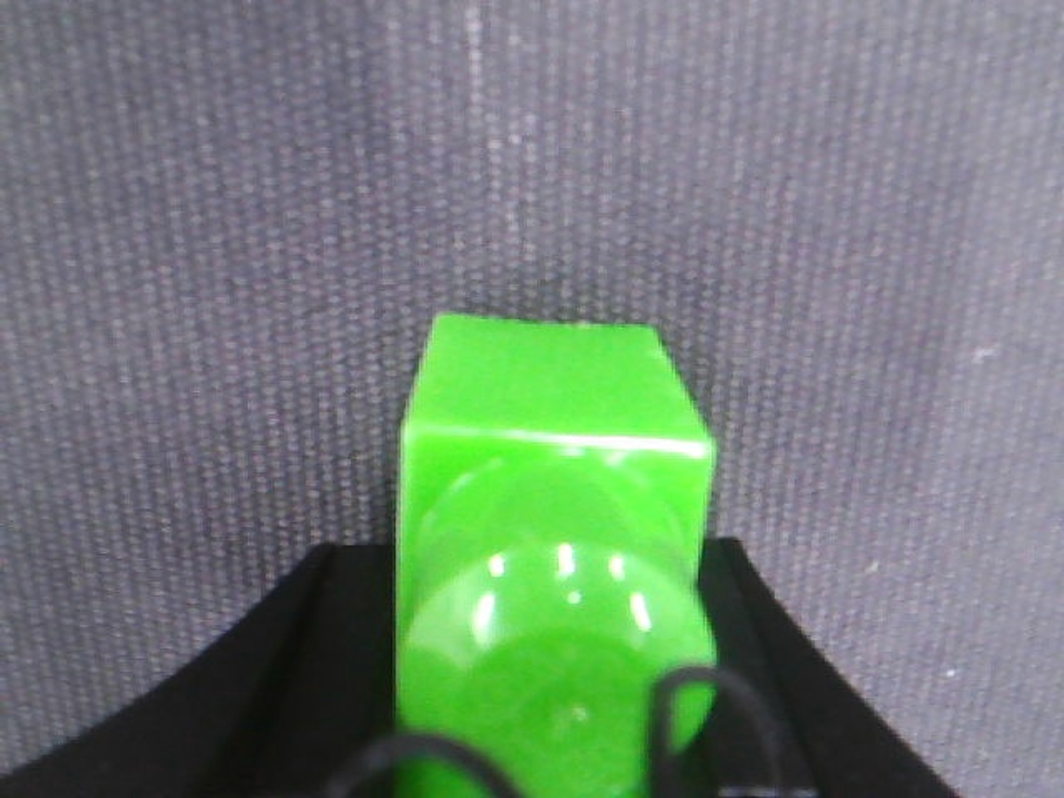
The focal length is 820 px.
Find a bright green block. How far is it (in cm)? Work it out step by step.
Pixel: (559, 449)
Endpoints: (398, 556), (699, 556)
Span in pixels = 699 − 398 = 301 px
Actual span ≈ 3.0 cm
Depth = focal length × actual span / span in pixels = 820 × 3.0 / 301 = 8.2 cm
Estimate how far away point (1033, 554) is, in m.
0.122
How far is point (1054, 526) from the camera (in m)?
0.117
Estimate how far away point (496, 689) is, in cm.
7.2
